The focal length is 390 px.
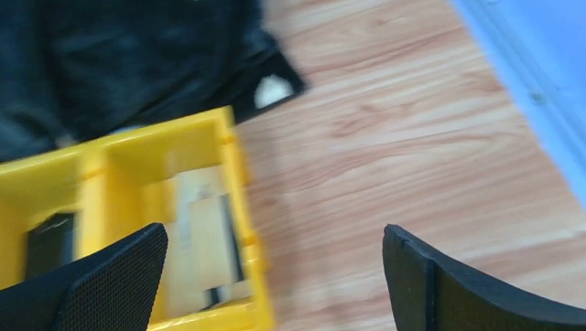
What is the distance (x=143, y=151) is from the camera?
0.346 meters

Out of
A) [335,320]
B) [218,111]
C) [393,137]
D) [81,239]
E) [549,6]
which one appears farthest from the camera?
[549,6]

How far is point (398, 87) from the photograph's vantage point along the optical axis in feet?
1.369

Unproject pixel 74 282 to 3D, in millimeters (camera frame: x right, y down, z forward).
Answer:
(-51, 27, 89)

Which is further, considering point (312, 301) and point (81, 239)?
point (312, 301)

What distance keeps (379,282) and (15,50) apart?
0.331 m

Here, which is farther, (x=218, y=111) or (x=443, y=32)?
(x=443, y=32)

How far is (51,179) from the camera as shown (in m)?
0.350

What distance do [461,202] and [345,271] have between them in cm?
12.1

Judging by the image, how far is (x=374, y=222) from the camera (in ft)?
1.151

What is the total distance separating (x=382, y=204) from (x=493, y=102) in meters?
0.158

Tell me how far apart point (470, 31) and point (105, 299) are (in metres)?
0.462

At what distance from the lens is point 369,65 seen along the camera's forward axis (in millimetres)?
436

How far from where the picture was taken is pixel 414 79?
42.0 cm

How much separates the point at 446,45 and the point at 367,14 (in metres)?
0.099

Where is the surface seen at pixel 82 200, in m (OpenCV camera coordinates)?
(-0.167, 0.028, 0.309)

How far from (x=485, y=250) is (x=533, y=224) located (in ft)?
0.158

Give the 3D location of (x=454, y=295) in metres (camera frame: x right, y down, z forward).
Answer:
(0.036, 0.029, 0.085)

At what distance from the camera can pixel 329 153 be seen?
390 mm

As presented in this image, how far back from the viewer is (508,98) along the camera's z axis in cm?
39.6

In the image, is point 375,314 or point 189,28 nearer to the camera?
point 375,314

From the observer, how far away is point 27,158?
0.349 metres

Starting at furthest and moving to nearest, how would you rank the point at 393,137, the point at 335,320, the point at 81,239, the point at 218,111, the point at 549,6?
the point at 549,6 > the point at 393,137 > the point at 218,111 > the point at 335,320 > the point at 81,239
